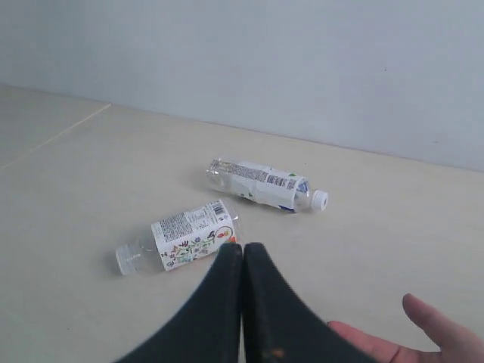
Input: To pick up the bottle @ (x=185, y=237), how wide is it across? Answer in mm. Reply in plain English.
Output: The breadth of the bottle @ (x=185, y=237) is about 71 millimeters.
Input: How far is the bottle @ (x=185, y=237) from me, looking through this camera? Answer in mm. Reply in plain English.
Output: The bottle @ (x=185, y=237) is at a depth of 524 millimeters.
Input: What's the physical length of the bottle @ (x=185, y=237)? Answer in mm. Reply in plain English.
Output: The estimate for the length of the bottle @ (x=185, y=237) is 180 millimeters.
